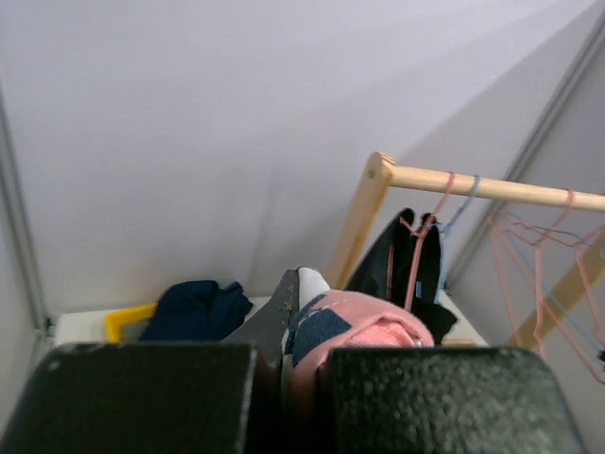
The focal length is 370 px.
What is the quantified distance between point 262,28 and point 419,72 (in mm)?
339

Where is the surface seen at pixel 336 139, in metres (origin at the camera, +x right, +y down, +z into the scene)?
(0.071, -0.188, 0.794)

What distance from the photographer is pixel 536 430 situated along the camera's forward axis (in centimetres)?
2.9

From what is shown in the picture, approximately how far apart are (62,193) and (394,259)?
1.995 feet

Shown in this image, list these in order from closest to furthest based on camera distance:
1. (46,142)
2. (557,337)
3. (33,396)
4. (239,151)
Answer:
(33,396)
(46,142)
(239,151)
(557,337)

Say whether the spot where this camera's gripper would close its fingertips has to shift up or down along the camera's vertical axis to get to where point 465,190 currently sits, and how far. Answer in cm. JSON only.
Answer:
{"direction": "up", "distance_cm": 6.6}

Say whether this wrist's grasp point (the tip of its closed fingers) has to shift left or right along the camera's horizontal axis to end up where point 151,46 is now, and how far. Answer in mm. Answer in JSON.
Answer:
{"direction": "left", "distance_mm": 236}

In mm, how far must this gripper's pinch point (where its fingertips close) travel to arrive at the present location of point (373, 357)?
117

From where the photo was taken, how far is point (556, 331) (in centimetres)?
96.9

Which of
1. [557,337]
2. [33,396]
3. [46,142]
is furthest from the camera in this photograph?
[557,337]

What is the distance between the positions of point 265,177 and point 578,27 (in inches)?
30.37

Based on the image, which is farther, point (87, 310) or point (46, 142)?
point (87, 310)

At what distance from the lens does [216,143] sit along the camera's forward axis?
2.346ft

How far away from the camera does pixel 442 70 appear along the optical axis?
0.77m

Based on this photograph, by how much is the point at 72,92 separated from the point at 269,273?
594 millimetres

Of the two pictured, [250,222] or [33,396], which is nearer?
[33,396]

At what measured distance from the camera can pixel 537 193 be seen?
0.59 metres

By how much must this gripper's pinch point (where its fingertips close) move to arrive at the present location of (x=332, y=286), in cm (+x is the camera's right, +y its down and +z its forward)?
(4.6, 7.2, 41.3)

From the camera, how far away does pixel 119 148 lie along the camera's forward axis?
661mm

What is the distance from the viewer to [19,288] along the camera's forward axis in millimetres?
705

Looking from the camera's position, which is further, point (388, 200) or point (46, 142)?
point (388, 200)

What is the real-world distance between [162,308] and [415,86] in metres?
0.71

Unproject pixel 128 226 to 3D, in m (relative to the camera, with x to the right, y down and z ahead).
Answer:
(-0.361, -0.001, 0.761)

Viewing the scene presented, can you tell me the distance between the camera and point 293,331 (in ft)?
0.27

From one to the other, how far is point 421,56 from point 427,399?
2.703 ft

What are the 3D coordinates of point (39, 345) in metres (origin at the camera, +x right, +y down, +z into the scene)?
(-0.565, 0.256, 0.785)

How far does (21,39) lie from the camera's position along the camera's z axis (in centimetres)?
52.1
